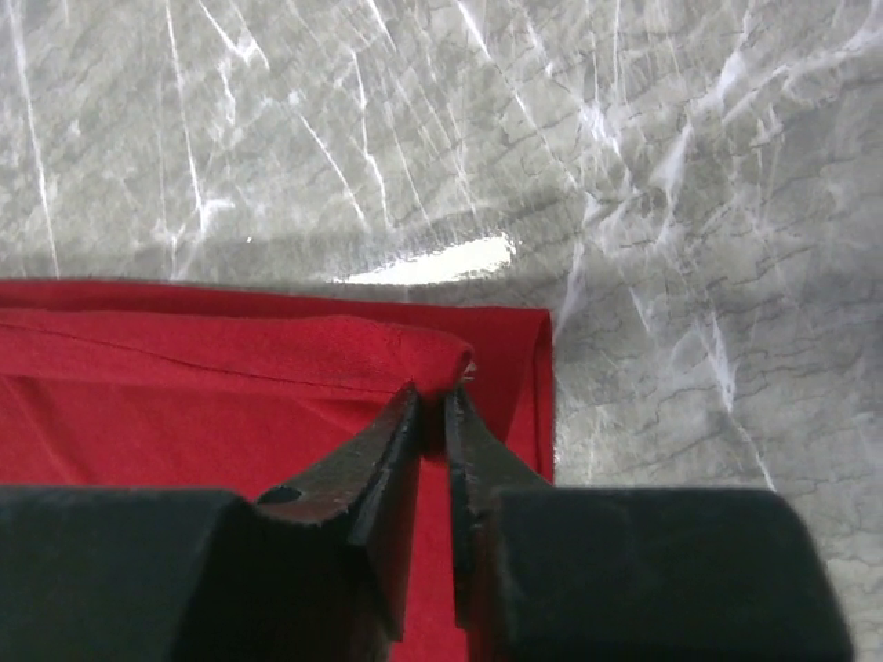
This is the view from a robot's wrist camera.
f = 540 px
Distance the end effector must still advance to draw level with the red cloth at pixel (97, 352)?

7.2 centimeters

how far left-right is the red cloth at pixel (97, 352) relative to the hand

left by 16.4 centimeters

